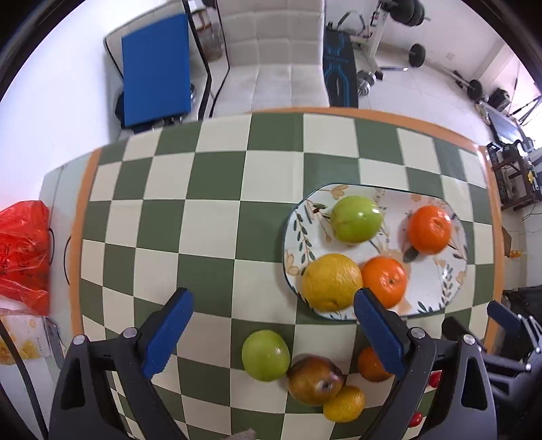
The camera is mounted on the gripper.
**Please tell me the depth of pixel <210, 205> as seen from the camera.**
263mm.

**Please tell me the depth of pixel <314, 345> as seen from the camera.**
226mm.

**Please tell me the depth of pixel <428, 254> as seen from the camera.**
203mm.

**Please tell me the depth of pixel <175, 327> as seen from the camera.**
87mm.

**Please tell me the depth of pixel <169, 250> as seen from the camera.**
257mm.

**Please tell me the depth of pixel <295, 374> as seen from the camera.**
182mm.

